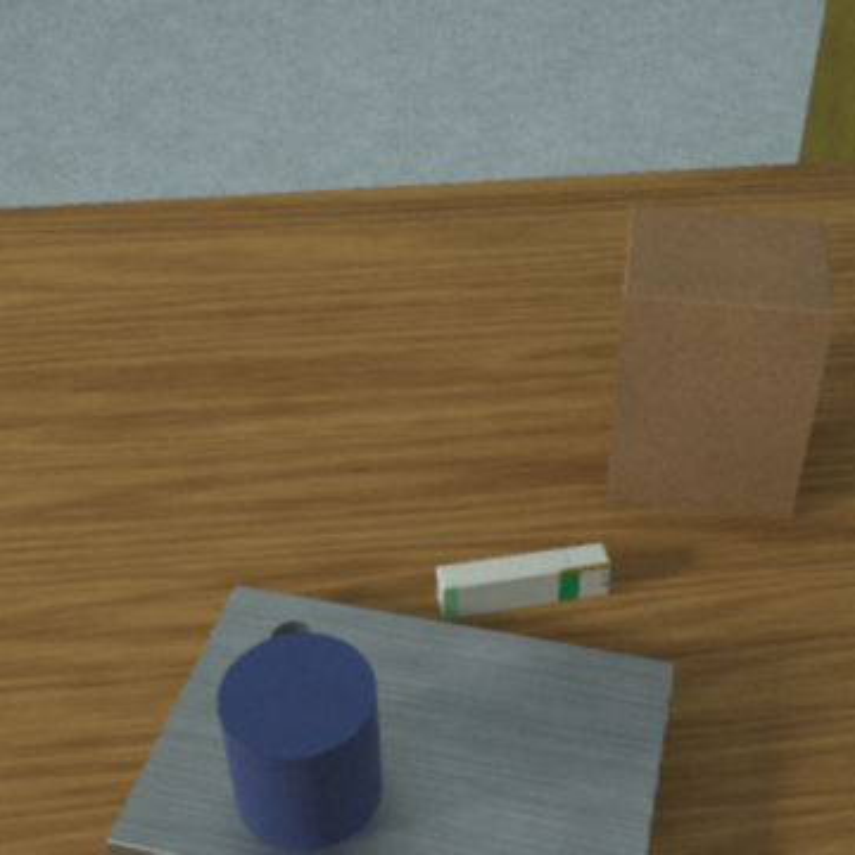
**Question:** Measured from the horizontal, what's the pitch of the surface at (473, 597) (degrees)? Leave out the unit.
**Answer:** 89

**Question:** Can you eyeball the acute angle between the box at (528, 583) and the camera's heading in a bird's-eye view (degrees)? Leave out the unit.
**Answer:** 81

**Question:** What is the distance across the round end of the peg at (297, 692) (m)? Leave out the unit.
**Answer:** 0.04

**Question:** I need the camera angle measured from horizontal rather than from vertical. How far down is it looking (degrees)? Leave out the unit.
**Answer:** 40

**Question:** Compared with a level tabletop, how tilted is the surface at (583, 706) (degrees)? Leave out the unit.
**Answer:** 0

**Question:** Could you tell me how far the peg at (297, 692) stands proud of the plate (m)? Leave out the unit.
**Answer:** 0.04

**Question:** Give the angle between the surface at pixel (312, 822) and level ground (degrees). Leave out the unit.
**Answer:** 90

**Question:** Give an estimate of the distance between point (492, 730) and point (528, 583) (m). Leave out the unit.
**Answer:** 0.07

